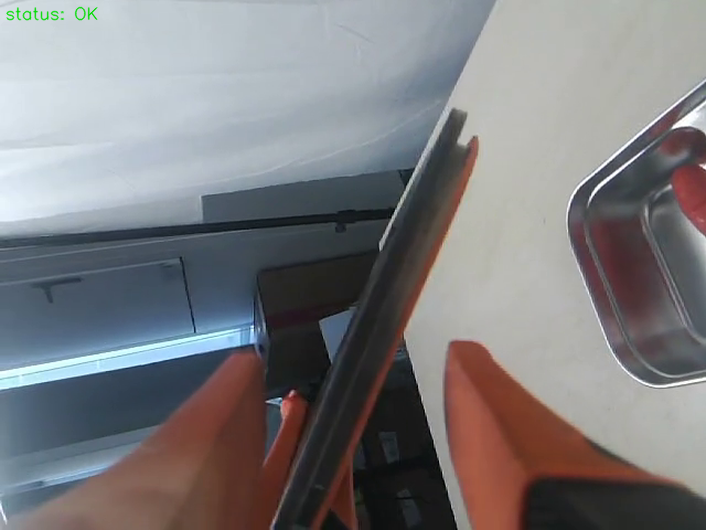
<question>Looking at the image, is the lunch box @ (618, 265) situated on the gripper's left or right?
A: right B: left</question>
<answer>A</answer>
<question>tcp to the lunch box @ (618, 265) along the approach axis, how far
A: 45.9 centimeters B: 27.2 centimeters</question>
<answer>B</answer>
